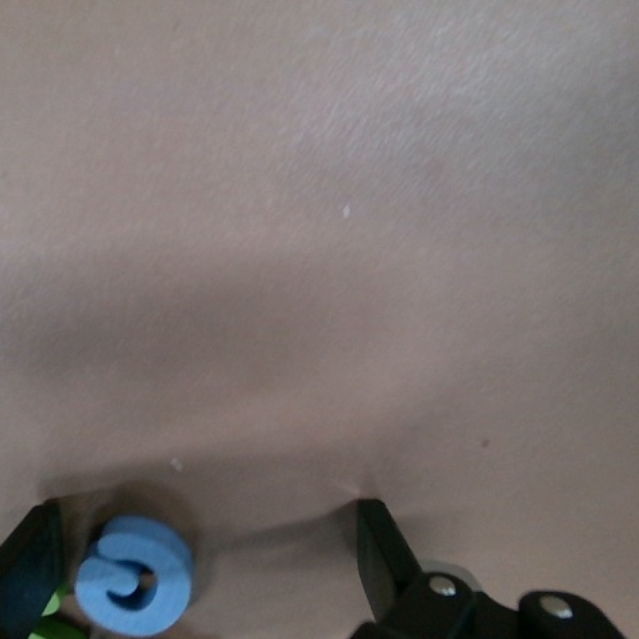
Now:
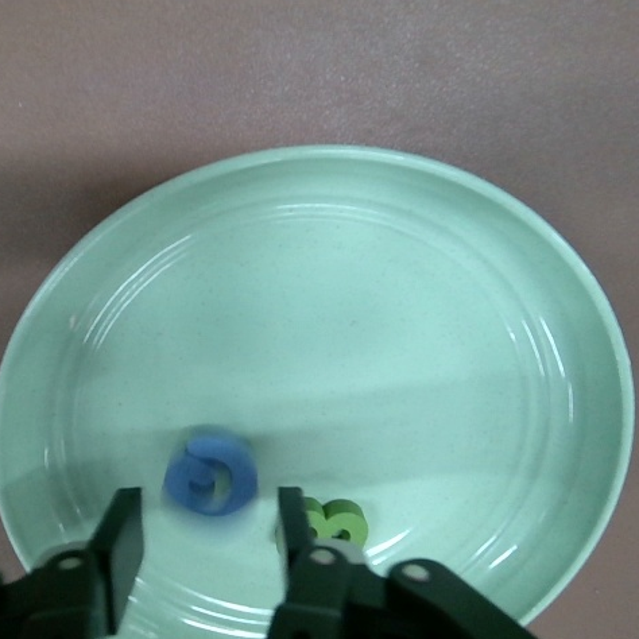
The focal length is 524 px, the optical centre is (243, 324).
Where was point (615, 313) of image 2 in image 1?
out of view
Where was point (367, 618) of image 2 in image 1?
on the gripper
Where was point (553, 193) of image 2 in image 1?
out of view
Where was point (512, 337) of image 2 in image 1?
out of view
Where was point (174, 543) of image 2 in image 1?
out of view
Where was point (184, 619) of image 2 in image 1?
out of view
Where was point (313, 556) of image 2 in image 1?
on the gripper
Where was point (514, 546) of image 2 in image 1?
out of view
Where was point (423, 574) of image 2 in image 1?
on the gripper
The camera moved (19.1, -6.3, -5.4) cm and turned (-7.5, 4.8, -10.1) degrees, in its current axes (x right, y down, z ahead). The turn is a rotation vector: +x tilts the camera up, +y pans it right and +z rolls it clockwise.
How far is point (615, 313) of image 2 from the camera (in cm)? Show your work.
In image 1: out of view, so can't triangulate
Estimated depth ≈ 17.2 cm
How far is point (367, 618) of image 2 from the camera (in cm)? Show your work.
In image 1: it moves with the camera, so can't triangulate
Estimated depth ≈ 10.4 cm
